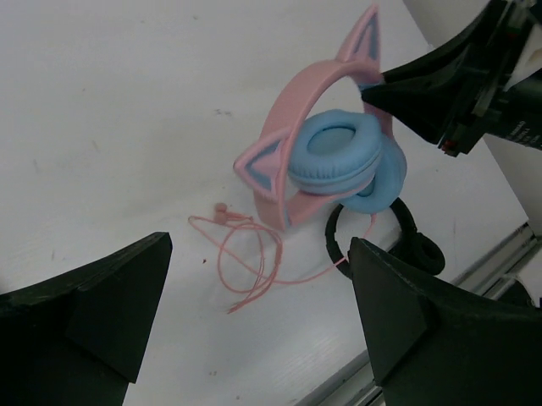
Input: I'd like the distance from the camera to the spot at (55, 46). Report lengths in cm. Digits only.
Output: 40.7
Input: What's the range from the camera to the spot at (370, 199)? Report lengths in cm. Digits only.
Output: 32.8
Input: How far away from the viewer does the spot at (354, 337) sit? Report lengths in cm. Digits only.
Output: 45.1
